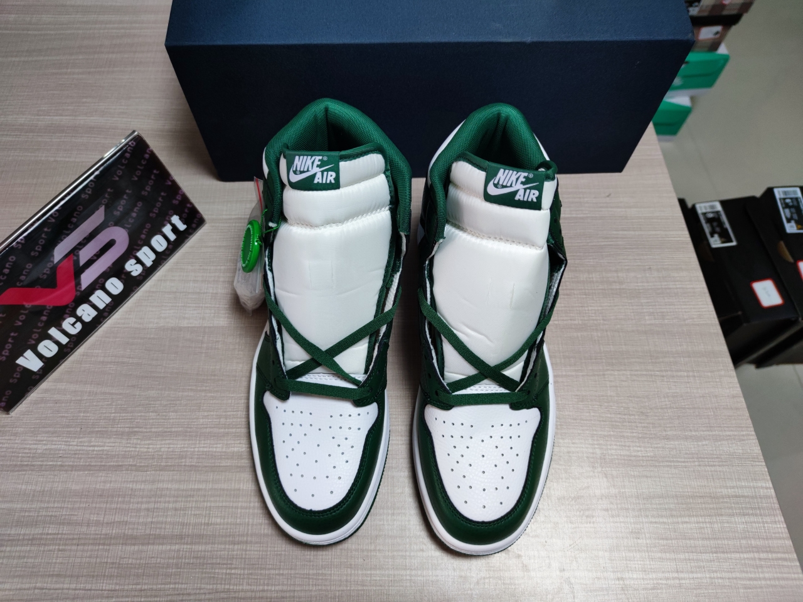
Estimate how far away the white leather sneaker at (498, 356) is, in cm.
36.9
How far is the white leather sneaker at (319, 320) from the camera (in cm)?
36.9
